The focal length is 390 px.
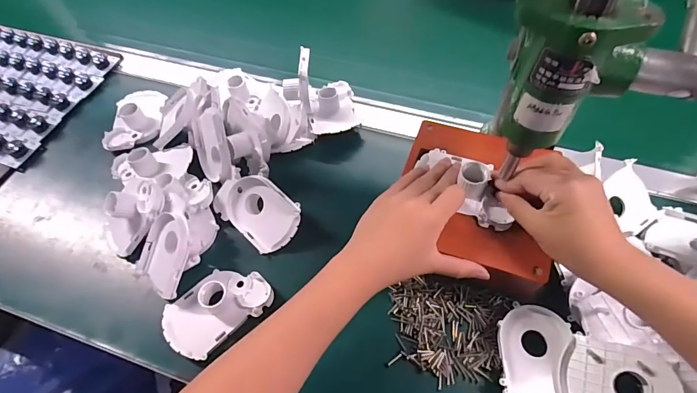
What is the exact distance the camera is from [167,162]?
48.4 cm

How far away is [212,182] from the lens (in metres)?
0.466

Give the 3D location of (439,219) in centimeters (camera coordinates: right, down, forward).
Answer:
(7.7, 2.0, 32.5)

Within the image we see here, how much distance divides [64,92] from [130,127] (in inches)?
5.36

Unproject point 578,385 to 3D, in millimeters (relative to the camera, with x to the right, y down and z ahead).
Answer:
(194, 159, 322)

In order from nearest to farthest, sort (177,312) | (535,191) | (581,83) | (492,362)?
(581,83) → (535,191) → (492,362) → (177,312)

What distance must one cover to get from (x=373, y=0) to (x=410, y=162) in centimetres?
105.0

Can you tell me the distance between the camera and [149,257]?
422mm

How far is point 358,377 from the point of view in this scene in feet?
1.159

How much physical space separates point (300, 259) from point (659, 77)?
1.141 ft

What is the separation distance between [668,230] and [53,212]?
2.306 ft

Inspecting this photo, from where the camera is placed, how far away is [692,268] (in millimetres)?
373

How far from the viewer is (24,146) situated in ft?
1.665

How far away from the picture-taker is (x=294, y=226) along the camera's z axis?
1.384 ft

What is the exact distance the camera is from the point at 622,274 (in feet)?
0.905

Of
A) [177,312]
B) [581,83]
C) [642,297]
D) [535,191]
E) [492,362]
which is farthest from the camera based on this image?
[177,312]

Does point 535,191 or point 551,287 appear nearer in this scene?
point 535,191

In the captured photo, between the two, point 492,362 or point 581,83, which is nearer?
point 581,83

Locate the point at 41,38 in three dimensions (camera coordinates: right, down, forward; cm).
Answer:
(-47.4, -24.4, 61.0)

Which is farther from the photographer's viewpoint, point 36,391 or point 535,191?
point 36,391

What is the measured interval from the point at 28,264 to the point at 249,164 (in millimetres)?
266

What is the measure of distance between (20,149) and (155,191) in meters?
0.234

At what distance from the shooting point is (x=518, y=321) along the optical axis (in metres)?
0.358
